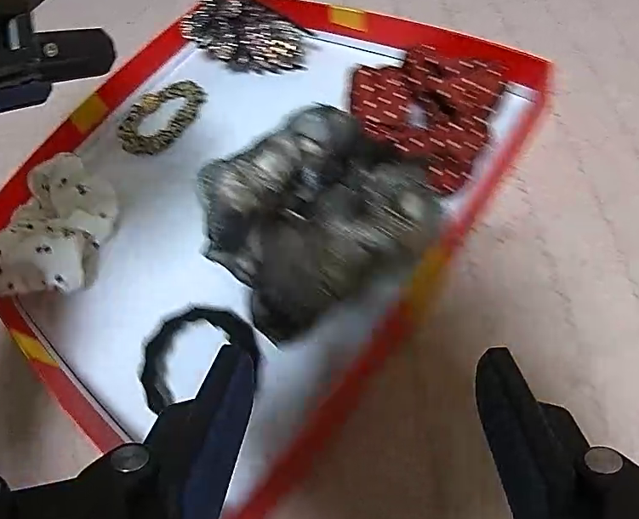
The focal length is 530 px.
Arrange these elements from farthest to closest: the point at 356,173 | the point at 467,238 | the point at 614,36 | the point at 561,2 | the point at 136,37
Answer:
1. the point at 136,37
2. the point at 561,2
3. the point at 614,36
4. the point at 467,238
5. the point at 356,173

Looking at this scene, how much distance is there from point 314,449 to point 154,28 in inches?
15.42

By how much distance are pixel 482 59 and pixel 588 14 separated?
110mm

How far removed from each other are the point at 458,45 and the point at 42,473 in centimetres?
31.5

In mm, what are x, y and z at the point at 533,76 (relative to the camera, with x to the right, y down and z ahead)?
(110, -94, 243)

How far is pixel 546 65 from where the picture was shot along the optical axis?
231 millimetres

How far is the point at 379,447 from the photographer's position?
18.8 centimetres

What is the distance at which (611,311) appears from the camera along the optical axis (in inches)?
7.48

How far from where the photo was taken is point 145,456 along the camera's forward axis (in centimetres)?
8.0

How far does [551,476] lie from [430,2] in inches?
13.32

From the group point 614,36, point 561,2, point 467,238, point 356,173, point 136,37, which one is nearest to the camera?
point 356,173

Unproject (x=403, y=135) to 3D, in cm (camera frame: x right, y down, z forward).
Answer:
(3.7, -5.5, 22.7)

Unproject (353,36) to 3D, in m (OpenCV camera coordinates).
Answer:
(0.020, -0.141, 0.309)

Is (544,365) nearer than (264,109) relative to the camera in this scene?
Yes

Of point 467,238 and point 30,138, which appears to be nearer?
point 467,238

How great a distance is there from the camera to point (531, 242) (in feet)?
0.713

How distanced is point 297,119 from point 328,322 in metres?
0.086

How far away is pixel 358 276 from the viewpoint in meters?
0.174

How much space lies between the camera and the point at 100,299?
257mm

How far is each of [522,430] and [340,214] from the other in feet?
0.350

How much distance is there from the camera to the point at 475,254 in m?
0.221

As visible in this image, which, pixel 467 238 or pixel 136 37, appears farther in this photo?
pixel 136 37

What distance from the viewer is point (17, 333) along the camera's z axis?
0.231 meters
